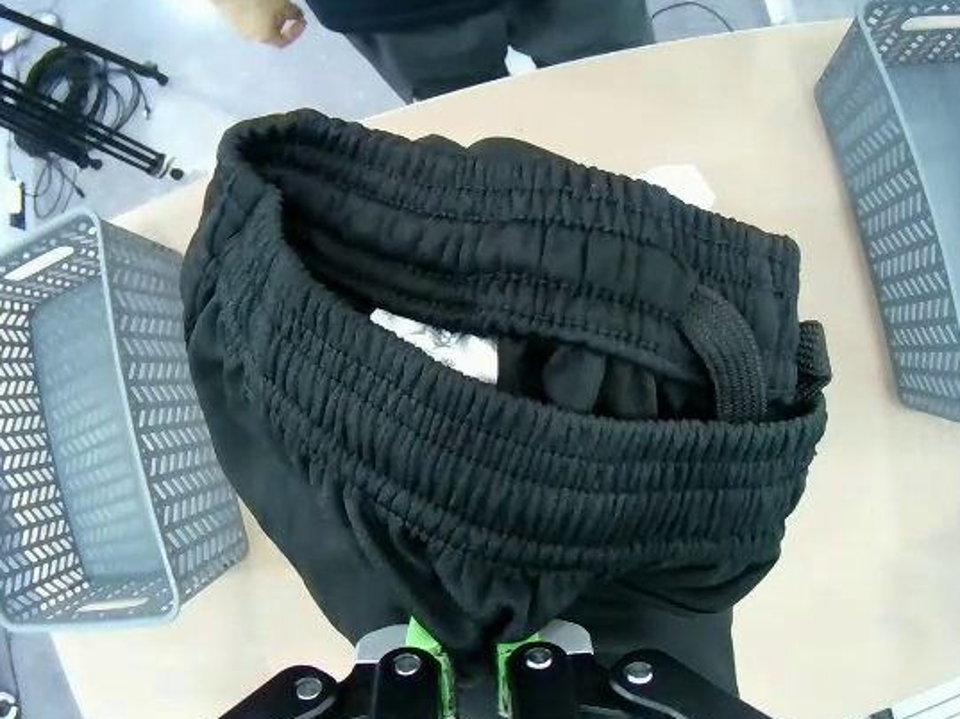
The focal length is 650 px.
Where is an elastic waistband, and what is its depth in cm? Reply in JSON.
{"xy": [506, 405], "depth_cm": 10.3}
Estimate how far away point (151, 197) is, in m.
1.480
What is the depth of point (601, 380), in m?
0.111
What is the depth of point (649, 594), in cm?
13.3
